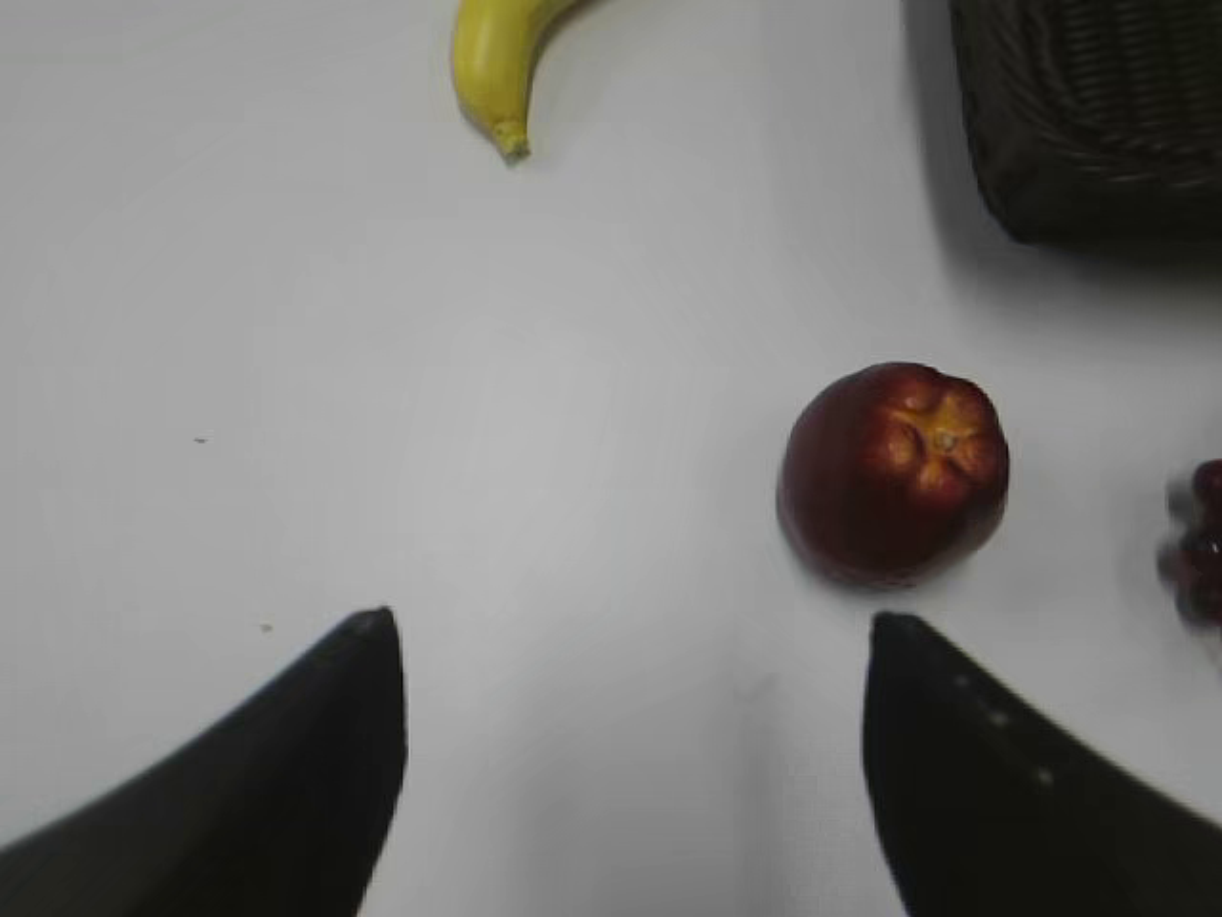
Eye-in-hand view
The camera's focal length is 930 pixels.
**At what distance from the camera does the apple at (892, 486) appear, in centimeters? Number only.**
28.3

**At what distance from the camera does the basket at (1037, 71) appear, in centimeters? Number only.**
29.1

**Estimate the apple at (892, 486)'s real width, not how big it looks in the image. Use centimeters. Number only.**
7.5

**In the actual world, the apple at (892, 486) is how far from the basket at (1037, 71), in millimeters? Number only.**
136

